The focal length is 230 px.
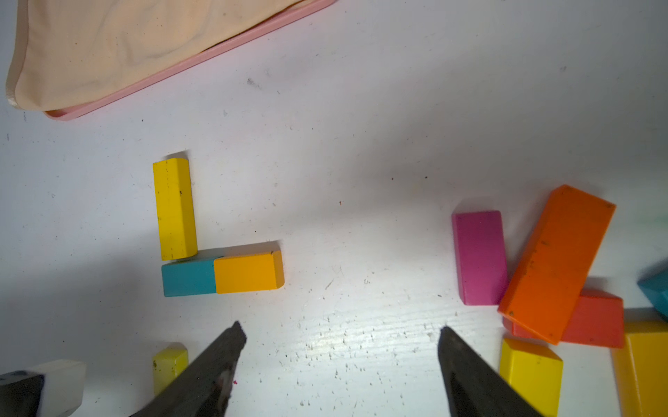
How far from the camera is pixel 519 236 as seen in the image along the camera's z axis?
16.9 cm

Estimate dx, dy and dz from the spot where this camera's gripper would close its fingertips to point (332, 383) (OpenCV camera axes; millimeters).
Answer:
(-1, 89, 103)

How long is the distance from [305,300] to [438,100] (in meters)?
0.188

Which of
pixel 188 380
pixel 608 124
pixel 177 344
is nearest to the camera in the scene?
pixel 188 380

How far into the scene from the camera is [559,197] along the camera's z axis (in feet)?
0.493

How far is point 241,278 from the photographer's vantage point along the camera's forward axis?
20.2 centimetres

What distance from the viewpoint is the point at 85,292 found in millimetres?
265

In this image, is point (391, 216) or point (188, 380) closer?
point (188, 380)

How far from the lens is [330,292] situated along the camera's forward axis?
0.200 meters

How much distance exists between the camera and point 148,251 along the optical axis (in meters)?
0.245

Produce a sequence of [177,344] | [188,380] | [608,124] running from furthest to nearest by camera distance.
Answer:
[177,344], [608,124], [188,380]

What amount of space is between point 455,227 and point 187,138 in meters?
0.256

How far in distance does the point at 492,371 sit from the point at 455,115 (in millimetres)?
164

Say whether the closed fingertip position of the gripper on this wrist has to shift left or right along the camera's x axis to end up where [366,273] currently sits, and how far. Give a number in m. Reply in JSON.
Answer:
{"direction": "right", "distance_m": 0.027}

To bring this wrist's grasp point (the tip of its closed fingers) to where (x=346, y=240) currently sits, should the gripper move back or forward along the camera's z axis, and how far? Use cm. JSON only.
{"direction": "forward", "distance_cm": 10.2}

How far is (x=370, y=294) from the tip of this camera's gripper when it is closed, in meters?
0.103

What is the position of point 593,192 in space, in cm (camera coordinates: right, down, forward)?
(17.8, -0.9, 15.9)

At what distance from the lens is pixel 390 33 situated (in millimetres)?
191

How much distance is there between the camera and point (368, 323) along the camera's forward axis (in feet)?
0.631

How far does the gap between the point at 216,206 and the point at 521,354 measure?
0.264m

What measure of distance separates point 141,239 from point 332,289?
0.693ft

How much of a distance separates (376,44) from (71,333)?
0.434m

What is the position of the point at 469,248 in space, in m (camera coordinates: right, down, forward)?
(0.095, 0.027, 0.164)

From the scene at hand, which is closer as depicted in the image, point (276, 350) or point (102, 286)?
point (276, 350)

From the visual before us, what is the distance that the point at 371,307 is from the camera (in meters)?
0.192

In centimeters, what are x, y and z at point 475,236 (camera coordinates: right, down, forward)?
(9.9, 1.9, 16.3)

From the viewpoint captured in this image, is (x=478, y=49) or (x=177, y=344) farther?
(x=177, y=344)
